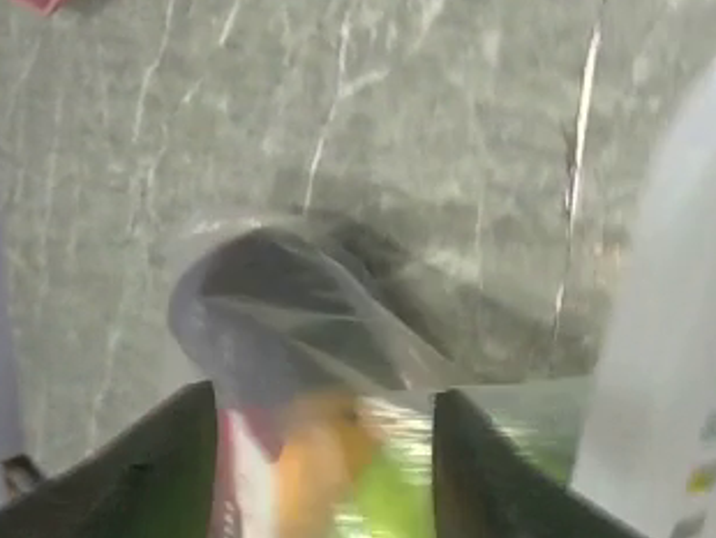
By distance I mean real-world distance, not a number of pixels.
Going straight from the spot at pixel column 86, row 77 to the spot at pixel column 409, row 241 covers 26.5cm.
Going straight from the spot at pixel column 451, row 266 to the spot at pixel column 38, row 199 covers 38.1cm.
Going straight from the spot at pixel column 416, row 165 to the spot at pixel column 192, row 51 covers 15.1cm.
The depth of the spot at pixel column 38, row 199 is 60.3cm.
Of the spot at pixel column 352, row 379 and the spot at pixel column 409, row 241, the one nearer the lens is the spot at pixel column 352, row 379.
